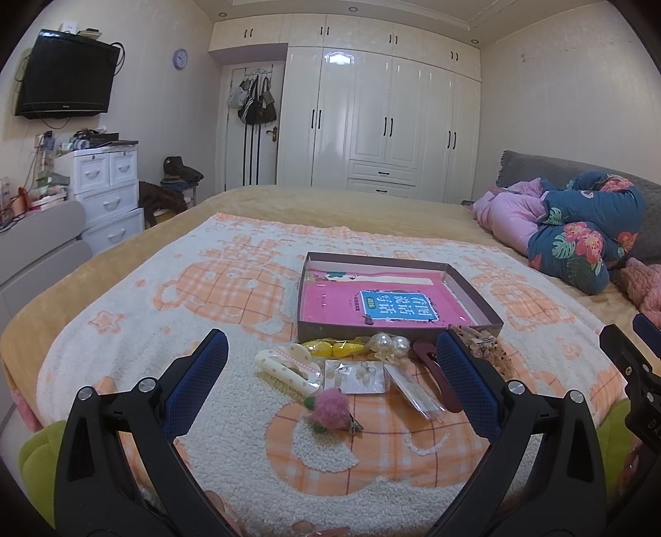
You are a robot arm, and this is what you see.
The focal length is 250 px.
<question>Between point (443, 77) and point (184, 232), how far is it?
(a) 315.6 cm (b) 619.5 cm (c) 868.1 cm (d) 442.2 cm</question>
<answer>a</answer>
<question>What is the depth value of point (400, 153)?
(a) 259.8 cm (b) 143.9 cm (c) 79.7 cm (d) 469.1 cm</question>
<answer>a</answer>
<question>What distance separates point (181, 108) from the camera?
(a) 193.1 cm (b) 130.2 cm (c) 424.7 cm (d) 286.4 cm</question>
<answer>a</answer>
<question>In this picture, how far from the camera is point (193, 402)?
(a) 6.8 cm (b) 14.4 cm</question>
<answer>a</answer>
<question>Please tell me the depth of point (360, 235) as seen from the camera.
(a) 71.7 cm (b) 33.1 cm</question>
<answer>a</answer>
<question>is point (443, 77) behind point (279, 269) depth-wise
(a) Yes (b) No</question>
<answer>a</answer>
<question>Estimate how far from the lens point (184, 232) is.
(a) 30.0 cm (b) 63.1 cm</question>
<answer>b</answer>
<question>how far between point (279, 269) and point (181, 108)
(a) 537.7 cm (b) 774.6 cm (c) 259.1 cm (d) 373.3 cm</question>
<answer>c</answer>
